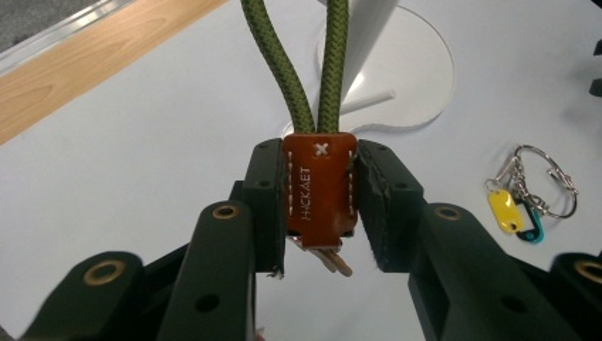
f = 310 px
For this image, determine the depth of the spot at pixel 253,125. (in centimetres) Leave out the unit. 32.3
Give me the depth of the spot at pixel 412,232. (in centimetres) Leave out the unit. 7.8
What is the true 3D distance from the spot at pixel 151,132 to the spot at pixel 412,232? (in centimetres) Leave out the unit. 29.3
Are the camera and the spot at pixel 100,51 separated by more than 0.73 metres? no
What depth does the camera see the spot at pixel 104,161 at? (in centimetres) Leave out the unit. 29.2
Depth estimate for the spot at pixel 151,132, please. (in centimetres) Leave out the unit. 30.5
